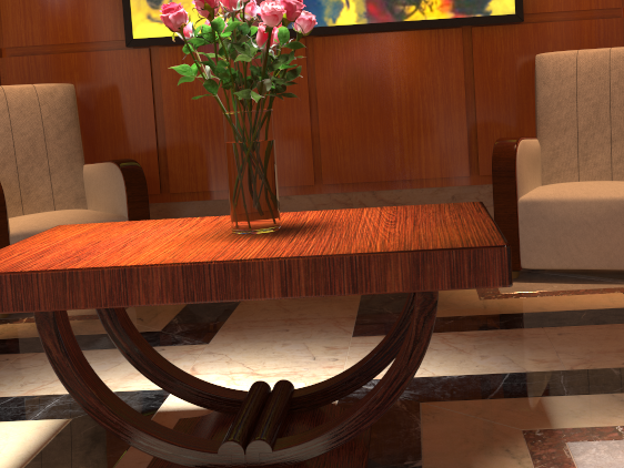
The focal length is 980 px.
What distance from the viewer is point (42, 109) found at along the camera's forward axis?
4.60 meters

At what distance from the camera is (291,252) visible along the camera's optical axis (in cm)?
203

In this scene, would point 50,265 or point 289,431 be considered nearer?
point 50,265

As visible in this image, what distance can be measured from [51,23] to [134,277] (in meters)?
3.40

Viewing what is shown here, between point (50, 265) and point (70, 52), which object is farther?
point (70, 52)

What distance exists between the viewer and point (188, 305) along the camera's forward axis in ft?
13.6

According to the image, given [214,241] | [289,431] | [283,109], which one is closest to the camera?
[214,241]

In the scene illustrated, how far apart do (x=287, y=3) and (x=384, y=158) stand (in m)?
2.82

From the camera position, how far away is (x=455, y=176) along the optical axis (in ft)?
16.3

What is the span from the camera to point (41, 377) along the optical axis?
3.23 metres

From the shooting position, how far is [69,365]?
2197 millimetres

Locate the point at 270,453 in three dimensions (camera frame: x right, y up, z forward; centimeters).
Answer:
(-9, -47, 218)

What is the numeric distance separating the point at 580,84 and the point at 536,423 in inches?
89.4

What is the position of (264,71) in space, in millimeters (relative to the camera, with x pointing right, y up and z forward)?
(-106, 367, 2209)

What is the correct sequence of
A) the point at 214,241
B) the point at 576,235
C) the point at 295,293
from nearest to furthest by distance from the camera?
the point at 295,293 → the point at 214,241 → the point at 576,235

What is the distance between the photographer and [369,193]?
5061mm

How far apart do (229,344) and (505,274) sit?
1.70 m

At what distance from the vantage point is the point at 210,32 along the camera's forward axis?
219 cm

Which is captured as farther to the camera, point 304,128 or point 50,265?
point 304,128

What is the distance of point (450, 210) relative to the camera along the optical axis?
2.50m

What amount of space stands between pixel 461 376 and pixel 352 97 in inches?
92.7

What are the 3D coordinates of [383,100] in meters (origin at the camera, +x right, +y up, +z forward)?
(0.36, 0.68, 4.94)

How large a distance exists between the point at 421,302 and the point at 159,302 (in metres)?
0.55
